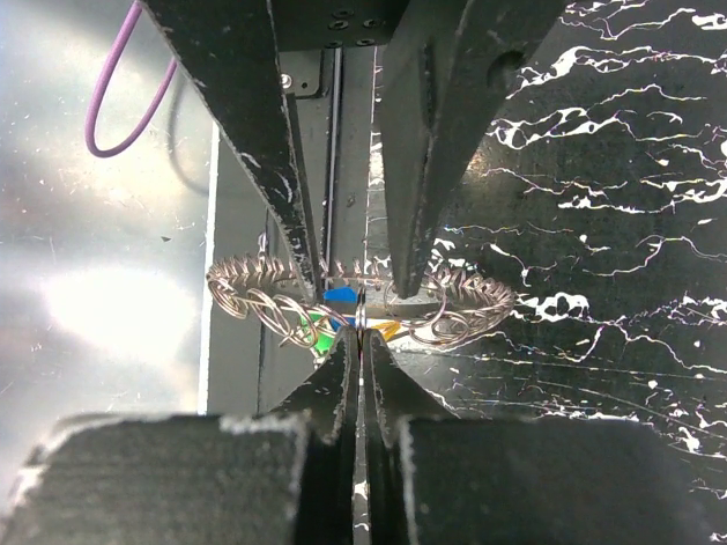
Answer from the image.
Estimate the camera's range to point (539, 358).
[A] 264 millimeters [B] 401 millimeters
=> B
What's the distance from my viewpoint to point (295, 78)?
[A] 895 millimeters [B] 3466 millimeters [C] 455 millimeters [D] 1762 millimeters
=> C
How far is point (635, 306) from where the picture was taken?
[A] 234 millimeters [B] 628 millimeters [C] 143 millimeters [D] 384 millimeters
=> D
